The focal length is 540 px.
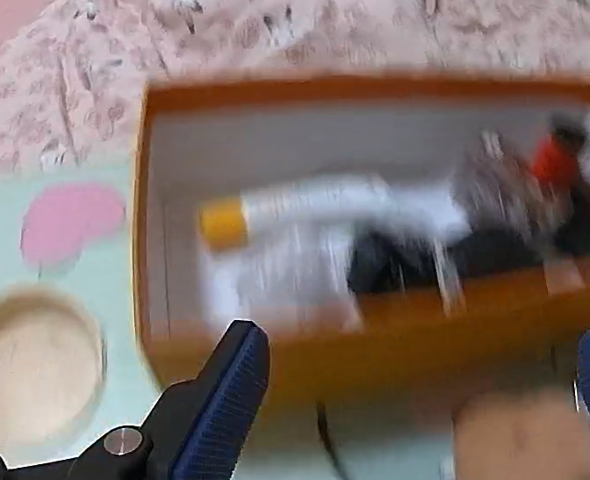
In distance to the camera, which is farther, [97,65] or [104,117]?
[97,65]

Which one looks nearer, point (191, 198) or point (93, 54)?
point (191, 198)

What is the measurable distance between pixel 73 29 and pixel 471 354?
2.573 ft

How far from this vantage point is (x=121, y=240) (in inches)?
9.89

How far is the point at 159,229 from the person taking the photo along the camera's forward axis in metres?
0.232

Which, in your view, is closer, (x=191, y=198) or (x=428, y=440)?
(x=428, y=440)

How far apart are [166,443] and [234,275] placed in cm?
16.1

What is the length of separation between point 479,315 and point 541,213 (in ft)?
0.285

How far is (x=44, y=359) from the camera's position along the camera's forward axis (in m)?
0.215

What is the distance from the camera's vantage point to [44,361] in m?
0.214

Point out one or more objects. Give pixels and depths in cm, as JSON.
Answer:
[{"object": "yellow cap", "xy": [223, 224], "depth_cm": 23.8}, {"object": "open orange box", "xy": [477, 351], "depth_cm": 18.9}]

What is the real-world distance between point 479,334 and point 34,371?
0.182 metres

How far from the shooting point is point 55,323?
228 mm

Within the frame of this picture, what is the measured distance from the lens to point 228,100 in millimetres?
233

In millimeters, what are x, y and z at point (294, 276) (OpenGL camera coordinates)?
(0, -16, -234)

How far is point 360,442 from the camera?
192 millimetres

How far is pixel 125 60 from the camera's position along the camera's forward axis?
674 millimetres

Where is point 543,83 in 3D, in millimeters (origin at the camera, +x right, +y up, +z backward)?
(128, 82, -253)
